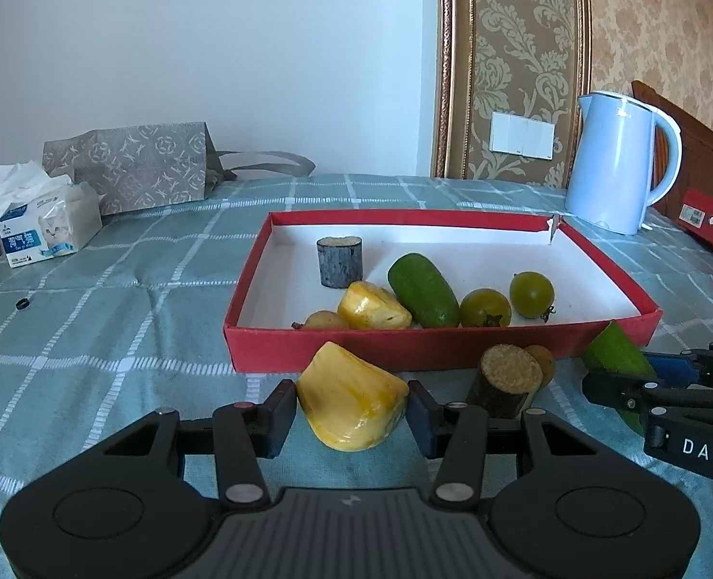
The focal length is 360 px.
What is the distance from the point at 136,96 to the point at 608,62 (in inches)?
47.16

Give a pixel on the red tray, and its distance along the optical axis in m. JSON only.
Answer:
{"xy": [450, 342], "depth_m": 0.191}

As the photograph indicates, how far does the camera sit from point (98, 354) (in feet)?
0.650

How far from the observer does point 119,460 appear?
59 mm

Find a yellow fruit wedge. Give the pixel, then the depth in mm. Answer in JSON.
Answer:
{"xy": [351, 405], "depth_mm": 129}

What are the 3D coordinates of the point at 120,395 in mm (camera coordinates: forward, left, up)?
(171, 139, -61)

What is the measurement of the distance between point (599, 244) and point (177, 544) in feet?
1.744

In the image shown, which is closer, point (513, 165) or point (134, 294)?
point (134, 294)

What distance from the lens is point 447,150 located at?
68.7 centimetres

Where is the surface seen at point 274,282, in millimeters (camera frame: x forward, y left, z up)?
(286, 66, 6)

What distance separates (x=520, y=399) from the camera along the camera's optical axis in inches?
5.83

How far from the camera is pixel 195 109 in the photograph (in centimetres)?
65.8

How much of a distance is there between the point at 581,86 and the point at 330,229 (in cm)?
77.3

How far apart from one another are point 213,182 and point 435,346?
48.0 cm

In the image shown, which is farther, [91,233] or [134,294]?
[91,233]

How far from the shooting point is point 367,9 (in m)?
0.600

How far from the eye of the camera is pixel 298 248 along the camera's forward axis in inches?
13.27

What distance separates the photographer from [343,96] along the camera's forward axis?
69.6 cm

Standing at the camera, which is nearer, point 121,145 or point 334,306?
point 334,306
